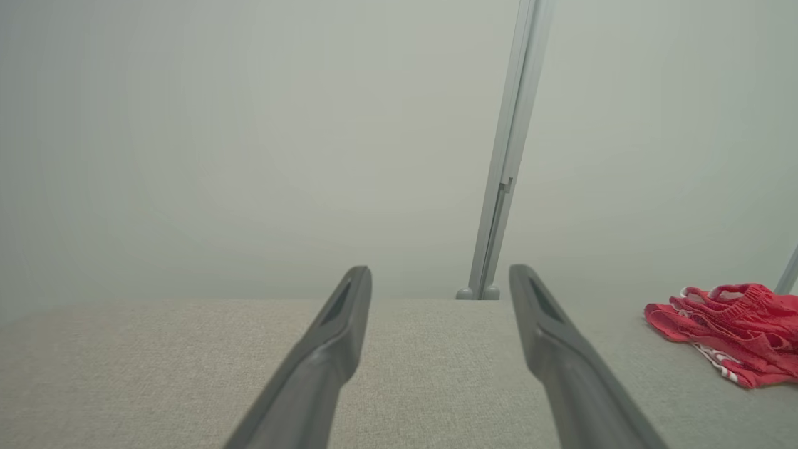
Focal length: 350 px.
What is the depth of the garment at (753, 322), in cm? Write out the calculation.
True span ≈ 11.5 cm
Edge pixels: (753, 284), (753, 387)
Apparent span = 387 − 284 = 103 px
Distance from the camera = focal length × true span ÷ apparent span = 350 × 11.5 ÷ 103 = 39.1 cm
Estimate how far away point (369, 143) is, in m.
0.630
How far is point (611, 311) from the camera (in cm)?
51.8
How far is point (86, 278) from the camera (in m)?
0.586
